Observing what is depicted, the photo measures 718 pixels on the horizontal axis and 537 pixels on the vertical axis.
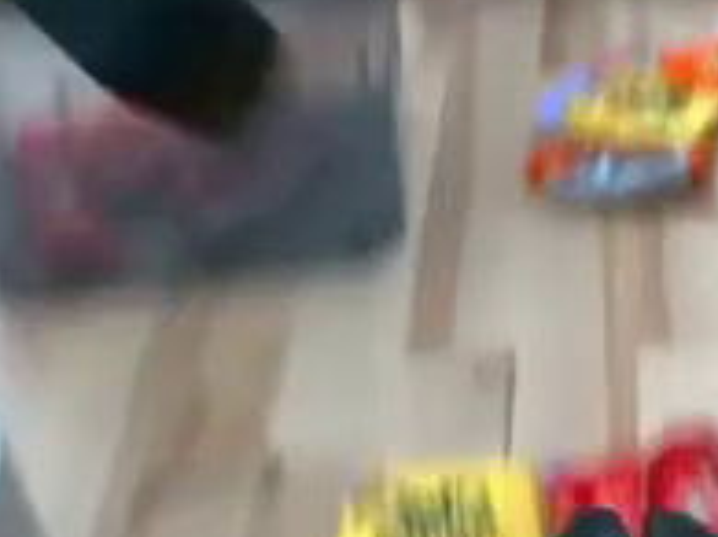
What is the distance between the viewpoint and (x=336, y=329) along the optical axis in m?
0.464

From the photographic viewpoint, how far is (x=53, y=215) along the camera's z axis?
1.556 feet

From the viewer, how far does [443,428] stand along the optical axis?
1.368 feet

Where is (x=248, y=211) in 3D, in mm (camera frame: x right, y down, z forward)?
(-41, -21, 472)

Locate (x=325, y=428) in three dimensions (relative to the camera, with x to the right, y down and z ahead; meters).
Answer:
(-0.011, 0.057, 0.428)

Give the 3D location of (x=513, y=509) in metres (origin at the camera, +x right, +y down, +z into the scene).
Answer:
(0.049, 0.076, 0.370)

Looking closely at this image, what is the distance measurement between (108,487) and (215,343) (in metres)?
0.072

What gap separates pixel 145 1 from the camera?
0.700ft

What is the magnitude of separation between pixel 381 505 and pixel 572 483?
6.3cm

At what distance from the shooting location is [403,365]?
444 millimetres

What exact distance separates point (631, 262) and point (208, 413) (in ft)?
0.562

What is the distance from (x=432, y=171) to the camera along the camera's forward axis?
52.7cm

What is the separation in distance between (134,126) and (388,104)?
0.091 metres

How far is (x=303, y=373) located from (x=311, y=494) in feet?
0.188

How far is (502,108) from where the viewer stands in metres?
0.554

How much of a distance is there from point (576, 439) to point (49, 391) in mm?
202

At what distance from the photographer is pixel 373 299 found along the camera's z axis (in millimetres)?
473

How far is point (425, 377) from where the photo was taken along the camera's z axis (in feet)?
1.434
